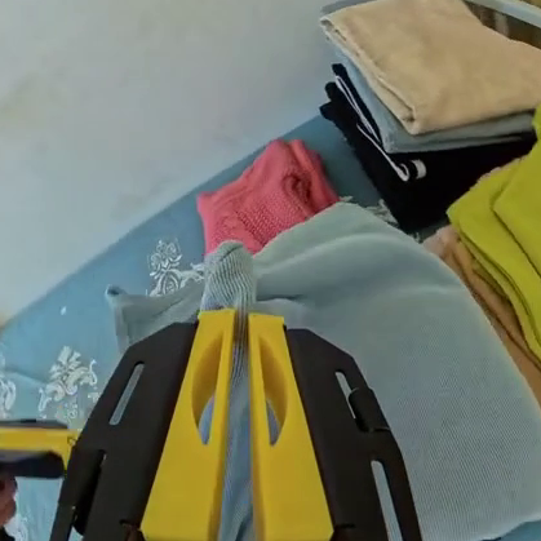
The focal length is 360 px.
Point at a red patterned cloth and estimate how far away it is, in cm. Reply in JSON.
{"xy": [285, 183], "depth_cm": 65.3}
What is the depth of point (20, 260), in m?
1.121
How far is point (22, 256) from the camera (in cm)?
111.1
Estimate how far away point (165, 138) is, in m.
0.920
